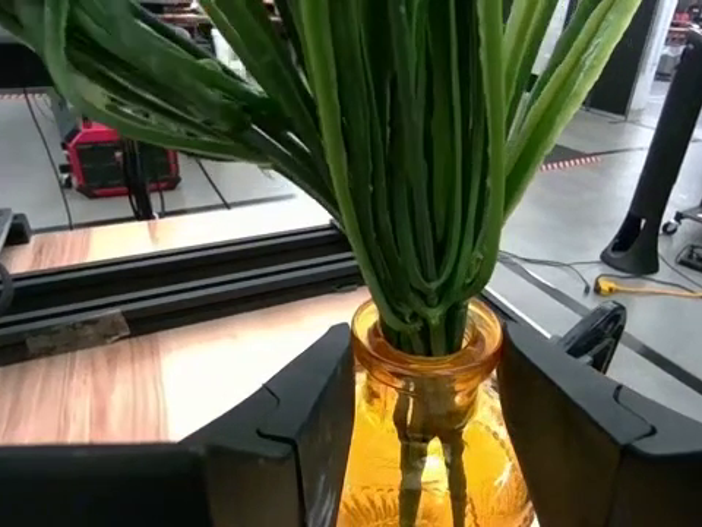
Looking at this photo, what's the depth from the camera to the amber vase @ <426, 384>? 9.0 centimetres
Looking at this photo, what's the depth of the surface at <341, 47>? 6.4 centimetres
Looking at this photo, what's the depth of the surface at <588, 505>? 6.3 centimetres
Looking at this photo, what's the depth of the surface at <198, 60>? 7.2 centimetres
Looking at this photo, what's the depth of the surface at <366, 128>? 6.9 centimetres
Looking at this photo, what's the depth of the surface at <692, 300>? 211.4 centimetres
